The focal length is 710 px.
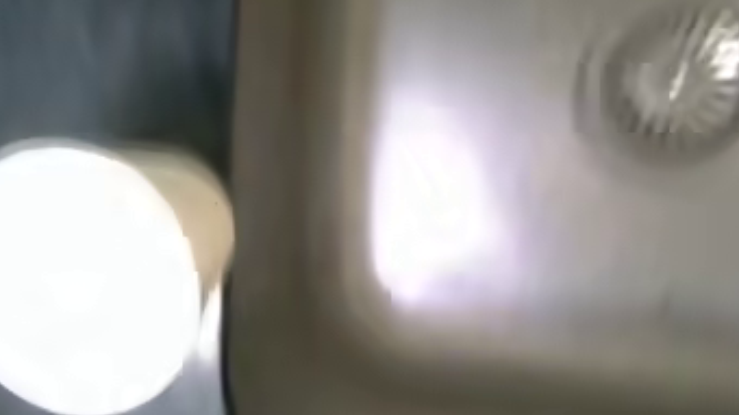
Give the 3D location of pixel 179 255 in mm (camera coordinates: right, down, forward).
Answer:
(-47, 12, 173)

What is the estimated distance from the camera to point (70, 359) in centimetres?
17.6

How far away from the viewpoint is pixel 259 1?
0.820 ft

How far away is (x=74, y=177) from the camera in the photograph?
0.169m

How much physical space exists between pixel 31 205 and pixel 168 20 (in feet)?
0.334

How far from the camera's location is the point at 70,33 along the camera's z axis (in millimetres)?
247

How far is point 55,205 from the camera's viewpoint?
17.0cm

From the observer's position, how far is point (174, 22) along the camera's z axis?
247 millimetres

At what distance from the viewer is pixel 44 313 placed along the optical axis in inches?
6.88

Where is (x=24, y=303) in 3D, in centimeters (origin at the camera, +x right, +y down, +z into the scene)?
(-9.0, 2.5, 17.4)

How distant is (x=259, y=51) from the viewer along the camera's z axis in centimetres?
25.4

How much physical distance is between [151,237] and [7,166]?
0.041 metres

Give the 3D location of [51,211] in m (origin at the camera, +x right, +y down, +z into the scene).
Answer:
(-0.080, 0.001, 0.170)

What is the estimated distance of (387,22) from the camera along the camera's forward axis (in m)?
0.259
